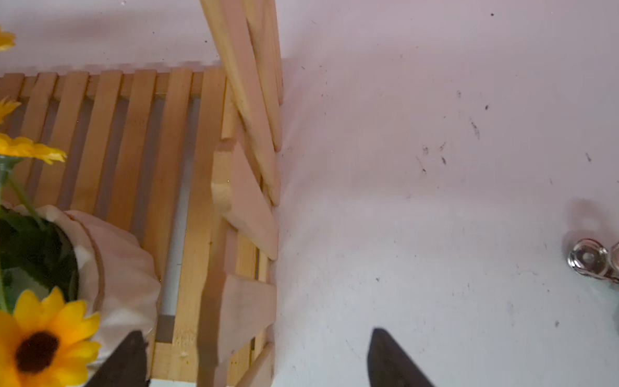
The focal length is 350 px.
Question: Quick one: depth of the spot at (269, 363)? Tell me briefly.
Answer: Depth: 22.7 cm.

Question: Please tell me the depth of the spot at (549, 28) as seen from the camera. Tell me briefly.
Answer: 30.6 cm or so.

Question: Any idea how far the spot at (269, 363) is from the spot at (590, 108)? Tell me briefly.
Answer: Just about 28.9 cm.

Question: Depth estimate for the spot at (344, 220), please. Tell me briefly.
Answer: Somewhere near 26.6 cm.

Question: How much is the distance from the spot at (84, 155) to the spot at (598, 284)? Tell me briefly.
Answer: It's about 37.6 cm.

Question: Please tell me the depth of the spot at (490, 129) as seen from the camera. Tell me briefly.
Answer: I'd estimate 28.5 cm.

